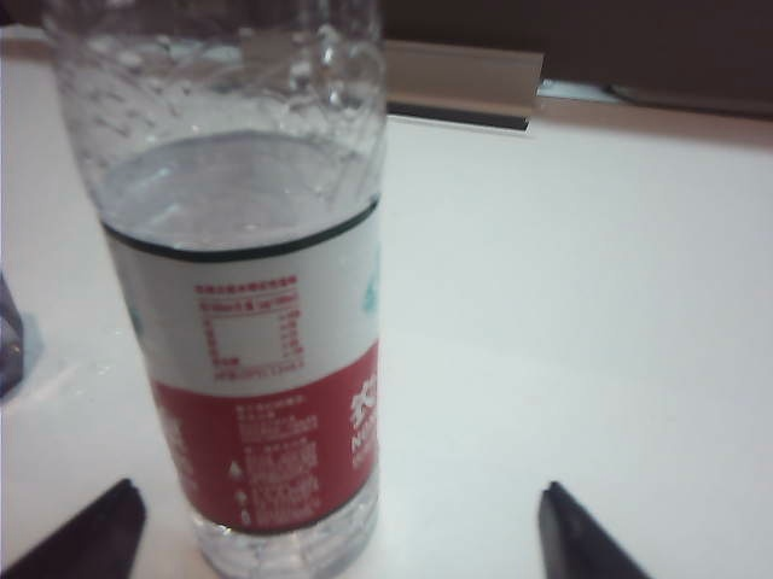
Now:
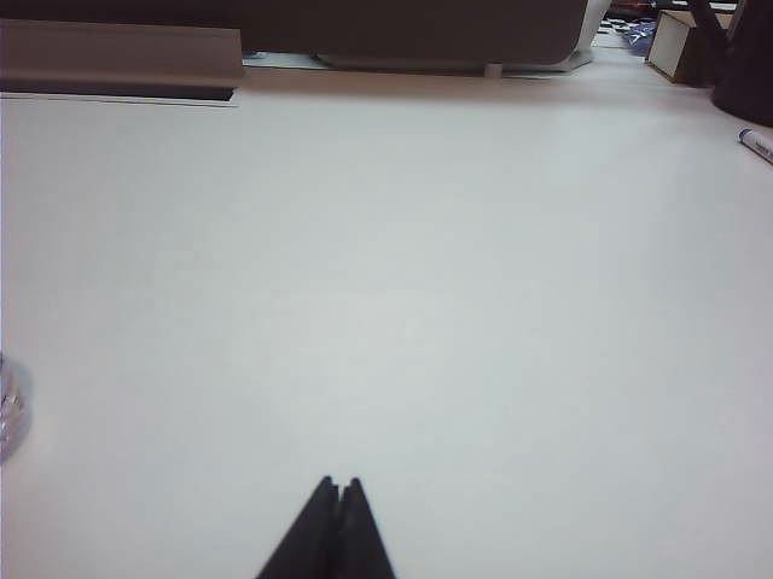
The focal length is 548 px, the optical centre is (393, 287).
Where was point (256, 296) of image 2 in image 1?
[624, 386]
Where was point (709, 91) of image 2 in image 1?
out of view
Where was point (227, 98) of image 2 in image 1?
[523, 127]
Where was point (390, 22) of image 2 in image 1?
[725, 57]
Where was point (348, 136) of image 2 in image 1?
[679, 186]
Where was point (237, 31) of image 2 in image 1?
[541, 57]
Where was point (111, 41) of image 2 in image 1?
[409, 64]
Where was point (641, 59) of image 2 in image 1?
out of view
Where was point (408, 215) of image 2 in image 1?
out of view
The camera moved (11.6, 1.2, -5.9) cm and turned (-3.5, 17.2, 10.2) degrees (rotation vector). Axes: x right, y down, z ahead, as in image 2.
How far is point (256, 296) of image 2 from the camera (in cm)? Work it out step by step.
Match in image 1: (624, 386)
Lens distortion: small
Corrected for the turn = (624, 386) rotated by (3.5, -17.2, -10.2) degrees = (457, 321)
Shift in x = 457 - 256 = 201 px
Pixels from centre = 457 - 393 = 64 px
Depth = (focal length × move right - pixels from centre × move ahead) / shift = (548 × 11.6 - 64 × (-5.9)) / 201 = (6356.8 - (-377.6)) / 201 = 6734.4 / 201 = 33.5 cm
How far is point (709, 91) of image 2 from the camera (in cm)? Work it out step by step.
Match in image 1: out of view, so can't triangulate
Depth ≈ 73.7 cm
